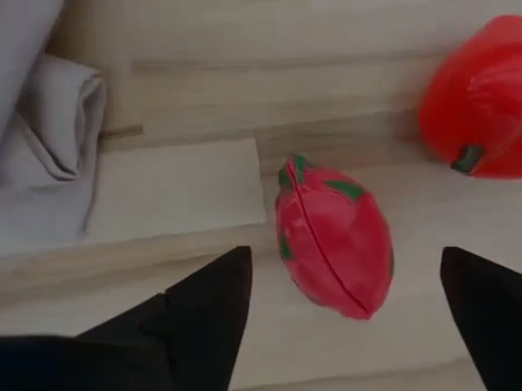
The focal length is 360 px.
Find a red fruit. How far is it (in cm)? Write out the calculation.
Position in the image: (331, 225)
Endpoints: (334, 171), (334, 308)
Span in the image = 308 - 171 = 137 px
Real span ~ 5.5 cm
Distance = focal length * real span / span in the image = 360 * 5.5 / 137 = 14.5 cm
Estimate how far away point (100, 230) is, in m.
0.17
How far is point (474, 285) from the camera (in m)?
0.09
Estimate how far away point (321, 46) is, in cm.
15.9
